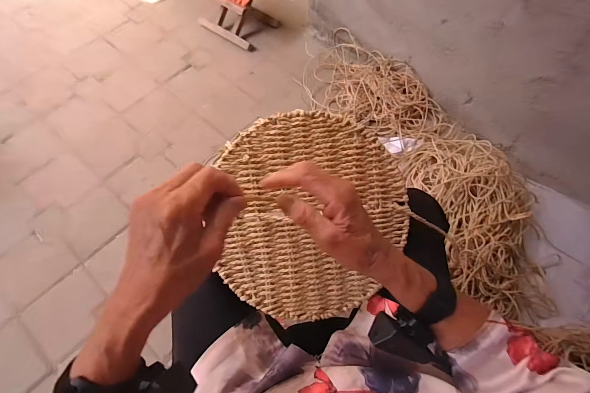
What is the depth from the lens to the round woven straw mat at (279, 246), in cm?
44.4
